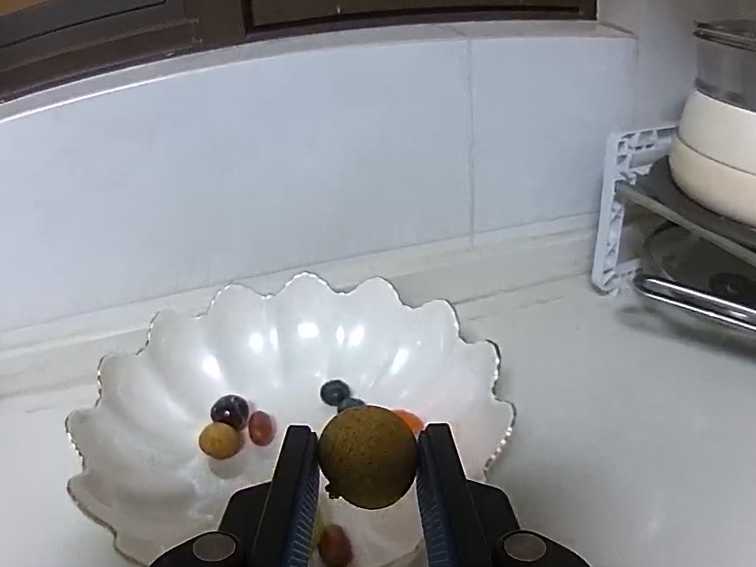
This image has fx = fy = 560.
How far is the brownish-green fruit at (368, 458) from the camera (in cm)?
12.0
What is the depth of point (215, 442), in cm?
36.2
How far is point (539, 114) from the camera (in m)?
0.48
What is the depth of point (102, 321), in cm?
46.0
